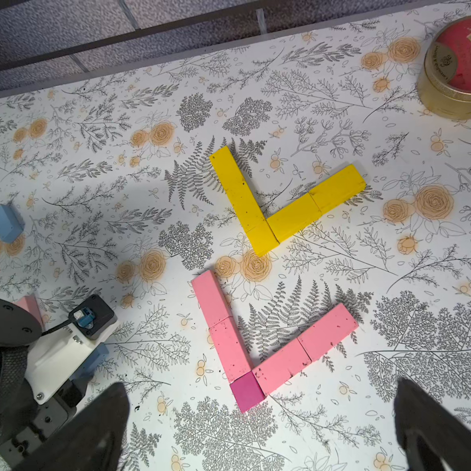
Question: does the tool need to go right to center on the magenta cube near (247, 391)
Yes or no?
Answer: no

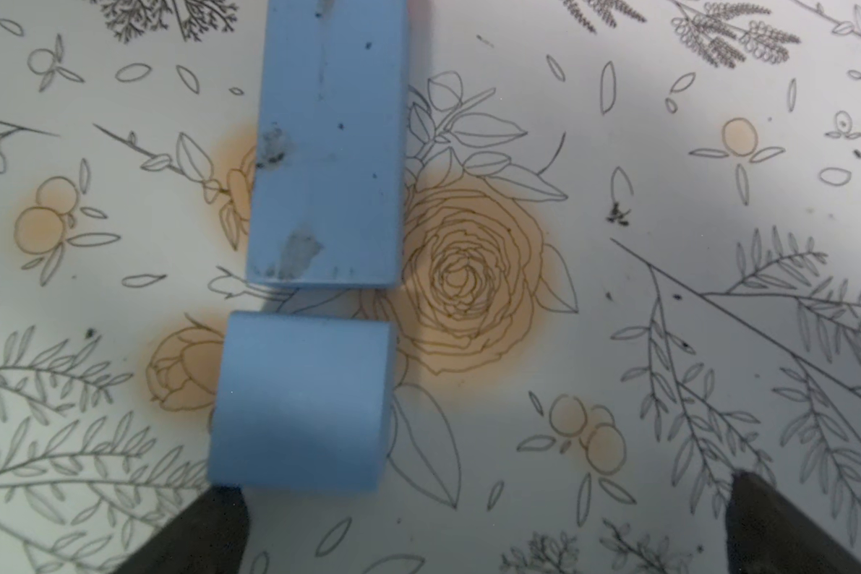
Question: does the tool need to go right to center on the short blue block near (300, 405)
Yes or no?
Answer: no

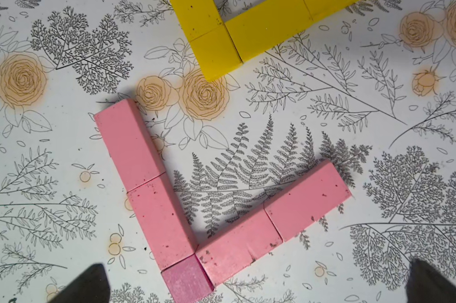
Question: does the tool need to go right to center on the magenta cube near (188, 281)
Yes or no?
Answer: no

